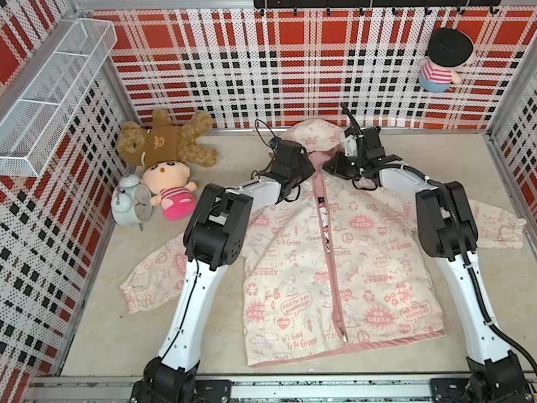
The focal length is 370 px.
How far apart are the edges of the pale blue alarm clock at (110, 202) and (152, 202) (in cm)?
11.4
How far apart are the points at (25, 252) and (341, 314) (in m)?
0.683
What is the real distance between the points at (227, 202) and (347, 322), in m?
0.403
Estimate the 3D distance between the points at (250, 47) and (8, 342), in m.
0.857
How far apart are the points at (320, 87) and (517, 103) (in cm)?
60.5
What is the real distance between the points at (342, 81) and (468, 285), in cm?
69.9
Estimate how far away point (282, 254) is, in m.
0.952
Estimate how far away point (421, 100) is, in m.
1.208
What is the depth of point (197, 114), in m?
1.072
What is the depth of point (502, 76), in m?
1.116
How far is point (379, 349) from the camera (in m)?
0.810
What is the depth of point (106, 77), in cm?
106.0
